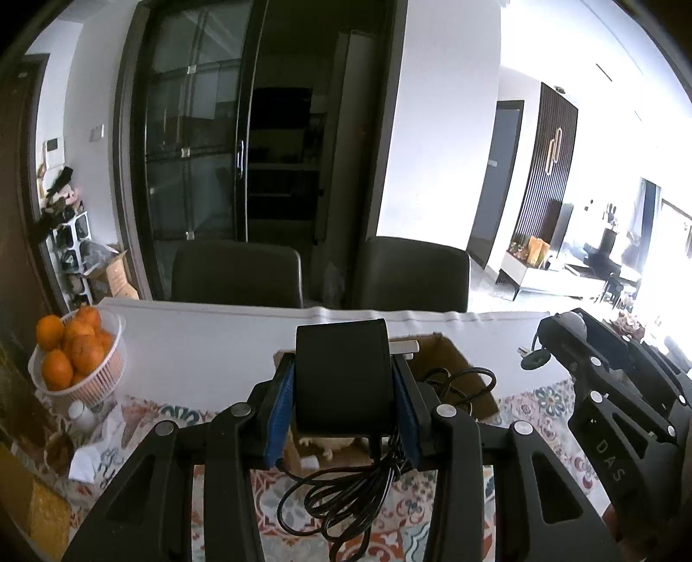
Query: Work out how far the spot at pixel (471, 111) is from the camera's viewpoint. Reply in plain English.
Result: Seen from the camera, the spot at pixel (471, 111) lies at a depth of 3.5 feet.
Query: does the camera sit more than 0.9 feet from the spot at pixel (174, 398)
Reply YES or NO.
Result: YES
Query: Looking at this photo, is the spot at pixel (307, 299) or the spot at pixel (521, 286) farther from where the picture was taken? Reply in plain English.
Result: Ranking the spot at pixel (307, 299) and the spot at pixel (521, 286) by depth, the farther comes out as the spot at pixel (521, 286).
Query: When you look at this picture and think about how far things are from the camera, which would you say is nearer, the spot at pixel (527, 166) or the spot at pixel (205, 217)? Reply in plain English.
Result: Of the spot at pixel (527, 166) and the spot at pixel (205, 217), the shallower in depth is the spot at pixel (205, 217).
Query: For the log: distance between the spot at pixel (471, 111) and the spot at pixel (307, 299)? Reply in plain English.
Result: The vector from the spot at pixel (471, 111) to the spot at pixel (307, 299) has a length of 5.4 feet.
